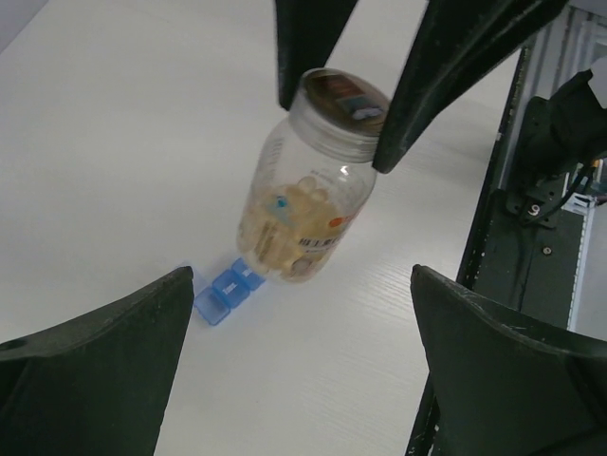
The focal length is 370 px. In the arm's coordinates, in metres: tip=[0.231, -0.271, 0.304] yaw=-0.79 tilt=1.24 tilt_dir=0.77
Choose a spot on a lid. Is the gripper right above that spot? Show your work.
Lid: at (338, 114)
Spot straight below the gripper: (296, 336)
Gap right in the picture ≈ 0.013 m
Gap up in the picture ≈ 0.048 m
Picture right, in the arm's axes = (cos(yaw), sin(yaw)) = (cos(-0.79), sin(-0.79)) = (0.704, -0.710)
Picture up, in the arm's axes = (-sin(yaw), cos(yaw)) = (0.710, 0.704)
Move = gap right × picture right + gap up × picture up = 0.013 × (0.704, -0.710) + 0.048 × (0.710, 0.704) = (0.043, 0.025) m
Goal = tip + move = (0.231, -0.271) + (0.043, 0.025) = (0.274, -0.246) m
Length of the move = √(0.043² + 0.025²) = 0.050 m
Lined up (within 0.02 m)? 0.050 ≥ 0.02, so no
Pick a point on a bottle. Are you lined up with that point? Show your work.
Bottle: at (315, 176)
Spot straight below the gripper: (296, 336)
Gap right in the picture ≈ 0.006 m
Gap up in the picture ≈ 0.034 m
Picture right, in the arm's axes = (cos(yaw), sin(yaw)) = (cos(-0.79), sin(-0.79)) = (0.704, -0.710)
Picture up, in the arm's axes = (-sin(yaw), cos(yaw)) = (0.710, 0.704)
Move = gap right × picture right + gap up × picture up = 0.006 × (0.704, -0.710) + 0.034 × (0.710, 0.704) = (0.028, 0.020) m
Goal = tip + move = (0.231, -0.271) + (0.028, 0.020) = (0.259, -0.251) m
Length of the move = √(0.028² + 0.020²) = 0.034 m
Lined up (within 0.02 m)? 0.034 ≥ 0.02, so no
